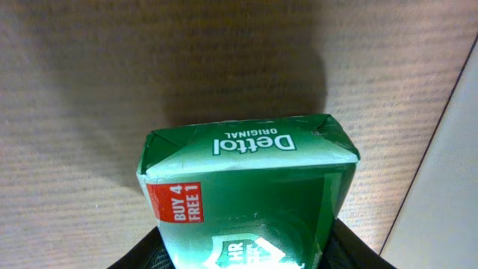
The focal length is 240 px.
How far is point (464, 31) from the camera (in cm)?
6.9
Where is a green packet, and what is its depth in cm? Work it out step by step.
Location: (244, 179)
Opposite edges: (149, 203), (347, 188)
Size in pixels = √((347 − 149)² + (203 − 188)²) = 199 px
Actual size ≈ 4.9 cm
Depth = focal length × actual size / size in pixels = 240 × 4.9 / 199 = 5.9 cm
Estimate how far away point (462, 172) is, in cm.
10.4
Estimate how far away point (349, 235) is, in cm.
6.8
